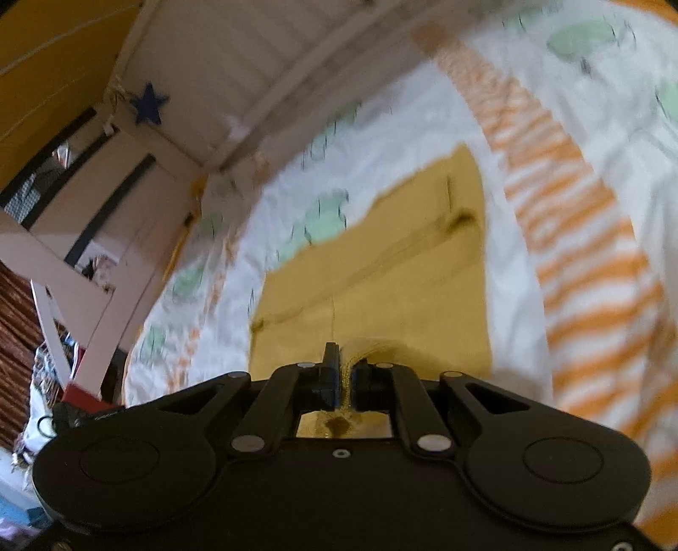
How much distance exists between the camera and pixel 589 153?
0.21 m

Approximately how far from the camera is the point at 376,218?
43.0 cm

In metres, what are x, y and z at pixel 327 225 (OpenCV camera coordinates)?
(-0.026, -0.091, 0.532)

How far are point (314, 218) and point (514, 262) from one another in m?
0.46

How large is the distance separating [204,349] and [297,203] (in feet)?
1.35

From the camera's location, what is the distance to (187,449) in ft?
0.17

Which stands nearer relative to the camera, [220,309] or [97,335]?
[220,309]

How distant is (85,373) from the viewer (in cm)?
84.1

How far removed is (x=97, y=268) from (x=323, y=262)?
46.18 inches

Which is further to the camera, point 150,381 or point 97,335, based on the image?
point 97,335

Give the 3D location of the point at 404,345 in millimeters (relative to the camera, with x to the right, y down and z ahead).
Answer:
(53, 58, 265)

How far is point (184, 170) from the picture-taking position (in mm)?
1433

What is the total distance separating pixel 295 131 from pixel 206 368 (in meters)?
0.91

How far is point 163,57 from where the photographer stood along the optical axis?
1001 millimetres

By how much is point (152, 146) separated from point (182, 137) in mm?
169

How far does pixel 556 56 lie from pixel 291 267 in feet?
1.91

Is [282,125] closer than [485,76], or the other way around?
[485,76]

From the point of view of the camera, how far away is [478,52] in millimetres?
486

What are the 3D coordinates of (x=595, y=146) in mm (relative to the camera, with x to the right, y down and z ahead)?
(238, -125, 207)

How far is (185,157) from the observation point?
56.90 inches

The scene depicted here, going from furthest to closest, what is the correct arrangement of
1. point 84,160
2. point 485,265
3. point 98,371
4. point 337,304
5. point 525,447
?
point 84,160
point 98,371
point 337,304
point 485,265
point 525,447

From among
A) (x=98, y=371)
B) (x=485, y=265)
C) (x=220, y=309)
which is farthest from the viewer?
(x=98, y=371)

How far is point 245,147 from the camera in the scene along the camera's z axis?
136.1 centimetres
